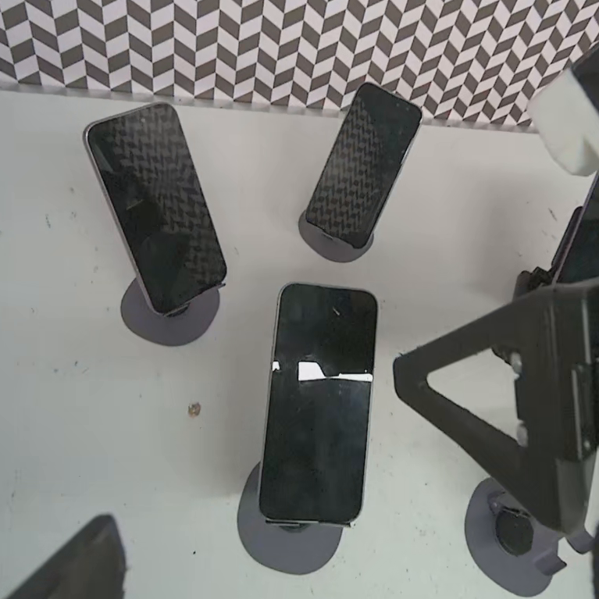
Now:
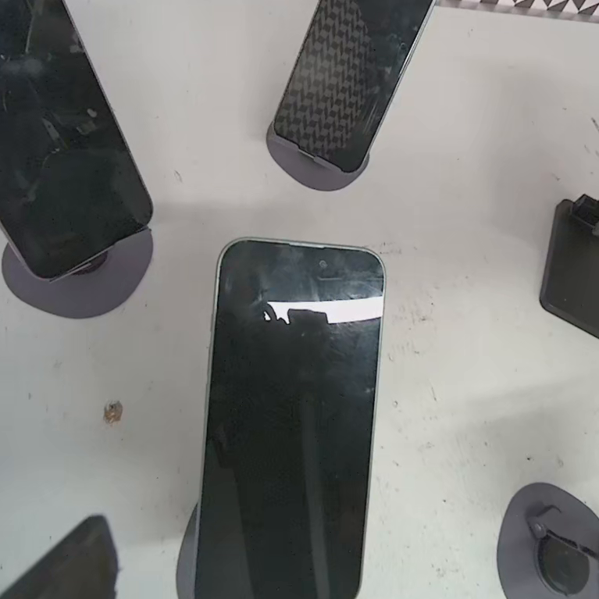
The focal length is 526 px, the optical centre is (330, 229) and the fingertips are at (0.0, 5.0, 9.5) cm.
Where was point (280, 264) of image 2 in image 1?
[313, 304]
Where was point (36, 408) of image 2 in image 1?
[144, 404]
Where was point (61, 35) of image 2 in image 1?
[184, 163]
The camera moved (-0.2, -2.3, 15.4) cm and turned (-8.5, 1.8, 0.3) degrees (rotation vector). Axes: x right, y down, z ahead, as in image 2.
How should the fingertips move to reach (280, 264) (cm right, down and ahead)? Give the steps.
Match in image 1: (313, 304)
Lens distortion: small, but non-square pixels can throw off triangulation
Depth by eye ≈ 22.5 cm
Right of the camera = (x − centre x) × depth ÷ focal length = (280 − 330) × 22.5 ÷ 526 = -2.1 cm
Down from the camera = (y − centre y) × depth ÷ focal length = (264 − 229) × 22.5 ÷ 526 = 1.5 cm
From the fingertips = (right, down, depth) − fingertips = (-2.1, 1.5, 22.5) − (0.0, 5.0, 9.5) = (-2.1, -3.5, 13.0) cm
Between the fingers? no
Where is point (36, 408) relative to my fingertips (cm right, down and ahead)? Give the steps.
Match in image 1: (144, 404)
Lens distortion: small
Corrected for the turn = (144, 404) rotated by (8.5, -1.8, -0.3) degrees = (133, 323)
Disparity in x = 133 − 36 = 97 px
Pixels from centre = 133 − 330 = -197 px
Depth = (focal length × move right − pixels from centre × move ahead) ÷ disparity = (526 × (-0.2) − (-197) × 15.4) ÷ 97 = (-105.2 − (-3033.8)) ÷ 97 = 2928.6 ÷ 97 = 30.2 cm
Right of the camera ≈ -17.1 cm
Down from the camera ≈ 9.6 cm
From the fingertips = (right, down, depth) − fingertips = (-17.1, 9.6, 30.2) − (0.0, 5.0, 9.5) = (-17.1, 4.6, 20.7) cm
Between the fingers? no
